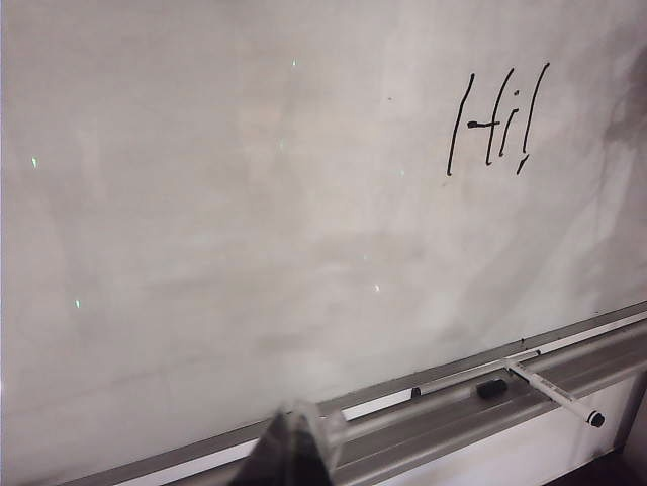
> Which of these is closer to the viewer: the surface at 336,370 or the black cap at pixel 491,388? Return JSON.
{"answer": "surface at 336,370"}
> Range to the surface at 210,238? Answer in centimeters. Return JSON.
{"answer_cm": 33.6}
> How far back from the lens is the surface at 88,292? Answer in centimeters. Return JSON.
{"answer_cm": 31.3}
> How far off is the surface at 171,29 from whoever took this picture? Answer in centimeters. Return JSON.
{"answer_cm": 26.9}
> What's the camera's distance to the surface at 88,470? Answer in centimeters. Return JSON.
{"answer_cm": 37.4}
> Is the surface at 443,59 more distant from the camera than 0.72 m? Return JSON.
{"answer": false}
